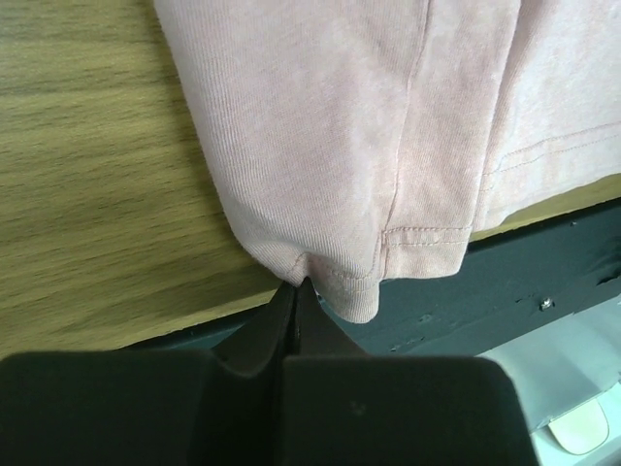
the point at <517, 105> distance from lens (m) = 0.127
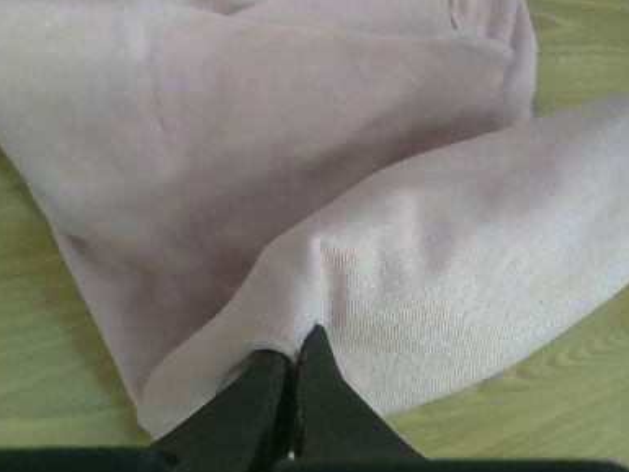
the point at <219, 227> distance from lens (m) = 0.261
